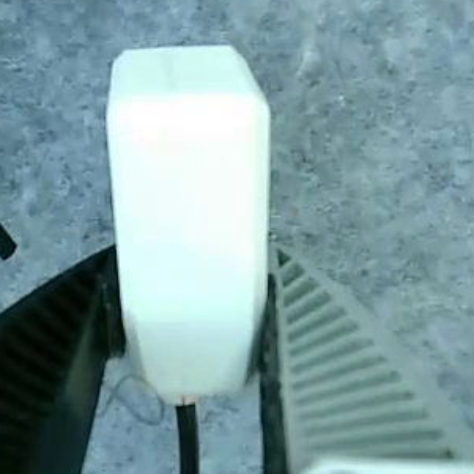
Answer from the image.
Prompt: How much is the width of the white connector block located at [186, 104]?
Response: 2.2 cm

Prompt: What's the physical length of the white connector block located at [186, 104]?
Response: 5.7 cm

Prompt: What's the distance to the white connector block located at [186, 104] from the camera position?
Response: 9.5 cm

